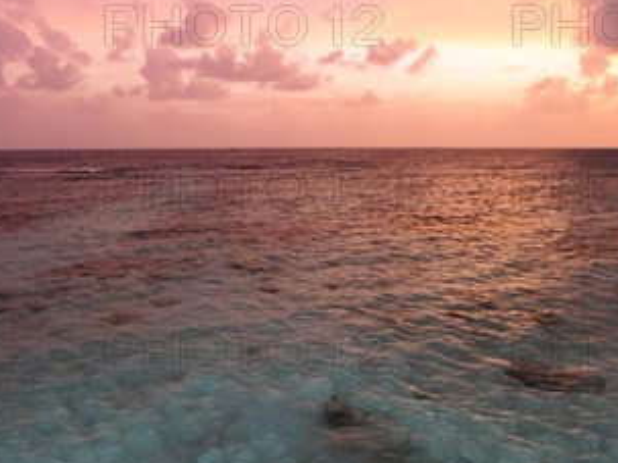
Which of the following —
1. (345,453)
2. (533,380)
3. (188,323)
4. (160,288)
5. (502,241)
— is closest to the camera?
(345,453)

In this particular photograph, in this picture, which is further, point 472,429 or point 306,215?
point 306,215

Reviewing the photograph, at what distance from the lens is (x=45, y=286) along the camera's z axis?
1882cm

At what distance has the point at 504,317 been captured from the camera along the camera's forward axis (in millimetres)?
15925

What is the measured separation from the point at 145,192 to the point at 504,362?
47.8 meters

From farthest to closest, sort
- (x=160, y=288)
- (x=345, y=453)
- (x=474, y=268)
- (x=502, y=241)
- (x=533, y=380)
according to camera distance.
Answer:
(x=502, y=241) → (x=474, y=268) → (x=160, y=288) → (x=533, y=380) → (x=345, y=453)

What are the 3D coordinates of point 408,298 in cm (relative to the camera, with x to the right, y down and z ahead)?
(321, 220, 1778)

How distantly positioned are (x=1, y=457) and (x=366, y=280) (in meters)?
13.5

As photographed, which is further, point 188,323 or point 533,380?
point 188,323

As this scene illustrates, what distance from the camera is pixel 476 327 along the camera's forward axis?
49.4 ft

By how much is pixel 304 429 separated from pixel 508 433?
3543mm

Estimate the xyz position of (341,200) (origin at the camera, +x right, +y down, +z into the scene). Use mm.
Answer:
(2927, -2674, 49959)

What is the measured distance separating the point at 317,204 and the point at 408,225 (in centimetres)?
1287

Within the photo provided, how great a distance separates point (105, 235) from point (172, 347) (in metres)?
17.6

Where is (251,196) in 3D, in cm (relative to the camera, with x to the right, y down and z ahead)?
(-539, -317, 5199)

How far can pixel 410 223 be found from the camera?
3543 centimetres

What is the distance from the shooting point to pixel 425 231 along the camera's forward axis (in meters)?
32.0

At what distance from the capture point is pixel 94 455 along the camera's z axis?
8.86 meters

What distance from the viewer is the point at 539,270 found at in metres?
22.1

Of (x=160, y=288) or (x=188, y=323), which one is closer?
(x=188, y=323)

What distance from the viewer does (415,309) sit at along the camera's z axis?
54.8 feet

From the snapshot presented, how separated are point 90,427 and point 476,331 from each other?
9756 millimetres

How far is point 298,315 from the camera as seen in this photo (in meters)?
16.1
